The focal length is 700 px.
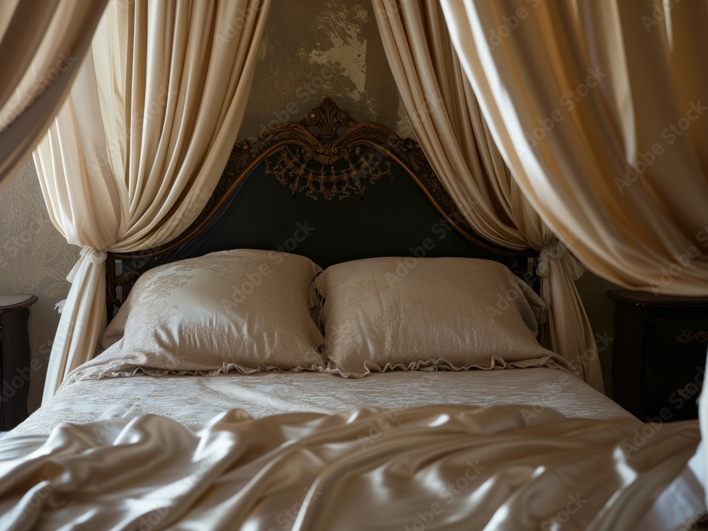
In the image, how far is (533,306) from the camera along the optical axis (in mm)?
3194

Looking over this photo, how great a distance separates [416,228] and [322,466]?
192cm

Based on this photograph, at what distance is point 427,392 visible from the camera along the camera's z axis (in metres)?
2.36

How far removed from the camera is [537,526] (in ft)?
4.29

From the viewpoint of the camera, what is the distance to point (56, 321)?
3.37 meters

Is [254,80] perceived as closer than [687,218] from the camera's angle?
No

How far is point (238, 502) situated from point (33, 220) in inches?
95.8

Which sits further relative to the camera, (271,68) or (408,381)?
(271,68)

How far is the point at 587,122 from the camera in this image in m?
1.40

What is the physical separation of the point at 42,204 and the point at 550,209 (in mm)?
2654

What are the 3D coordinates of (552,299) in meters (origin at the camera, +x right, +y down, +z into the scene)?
(0.88, 0.15, 3.13)

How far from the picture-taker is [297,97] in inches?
134

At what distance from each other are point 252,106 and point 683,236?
2424 millimetres

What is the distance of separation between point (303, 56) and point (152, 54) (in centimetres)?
78

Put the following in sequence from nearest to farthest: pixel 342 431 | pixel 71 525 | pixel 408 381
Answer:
pixel 71 525 < pixel 342 431 < pixel 408 381

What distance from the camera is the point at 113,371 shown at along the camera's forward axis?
2.54 m

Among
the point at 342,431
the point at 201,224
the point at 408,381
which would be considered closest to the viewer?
the point at 342,431

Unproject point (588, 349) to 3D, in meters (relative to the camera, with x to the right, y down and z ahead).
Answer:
(1.03, 0.37, 3.10)

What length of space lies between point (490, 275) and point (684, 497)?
1.72 m

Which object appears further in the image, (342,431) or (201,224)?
(201,224)

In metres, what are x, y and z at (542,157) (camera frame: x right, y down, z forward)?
(0.37, -0.22, 1.40)

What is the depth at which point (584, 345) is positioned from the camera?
10.2 ft

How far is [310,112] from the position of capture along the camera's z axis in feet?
10.8
